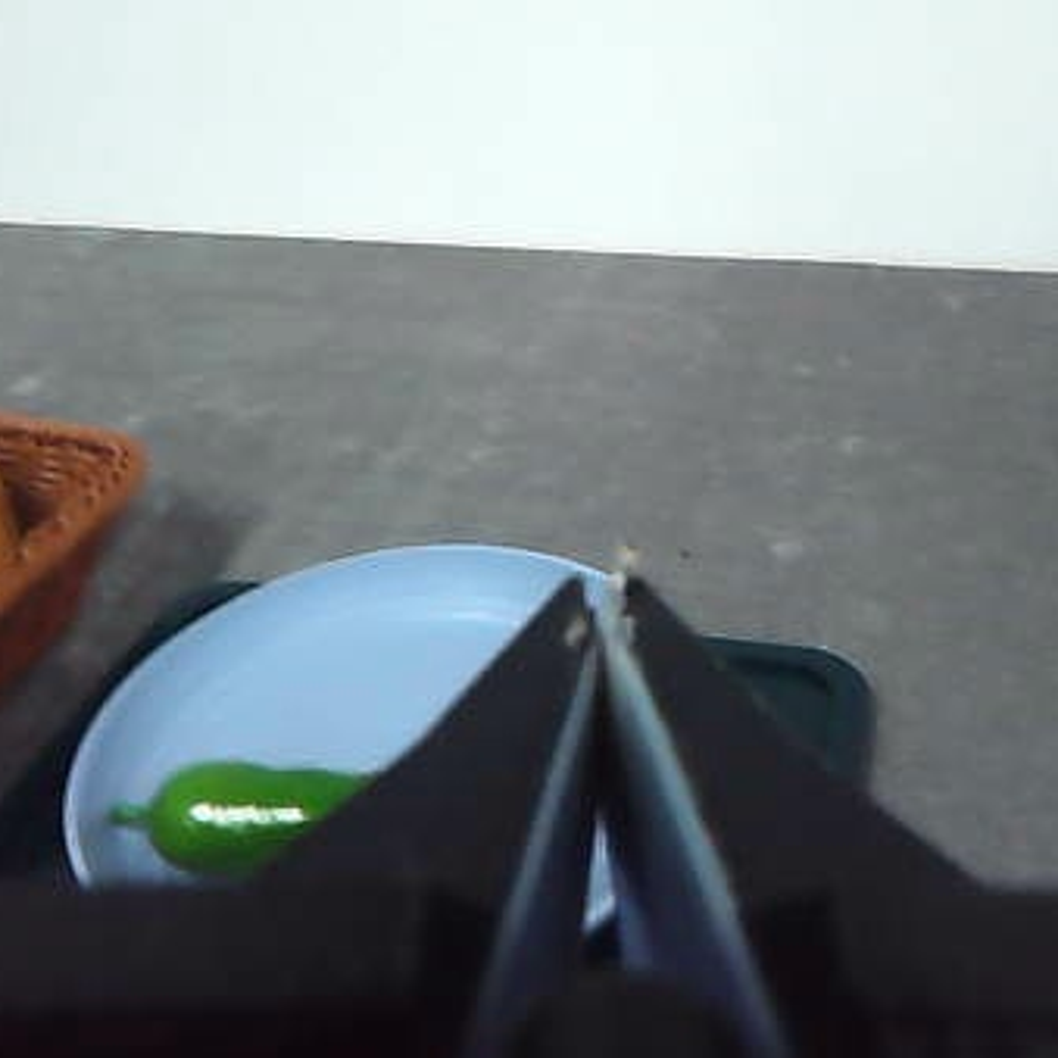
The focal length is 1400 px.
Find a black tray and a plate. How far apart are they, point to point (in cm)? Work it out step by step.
Black tray: at (809, 688), depth ≈ 48.4 cm
Plate: at (323, 672), depth ≈ 49.4 cm
Difference in the image plane ≈ 16.9 cm
Depth difference = 49.4 - 48.4 = 1.0 cm
Total distance = √(difference in the image plane² + depth difference²) = √(16.9² + 1.0²) = 16.9 cm
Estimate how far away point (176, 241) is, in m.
0.889
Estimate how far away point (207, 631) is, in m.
0.490
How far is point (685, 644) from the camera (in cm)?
11.3
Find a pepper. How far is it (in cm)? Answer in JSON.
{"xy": [220, 816], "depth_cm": 40.4}
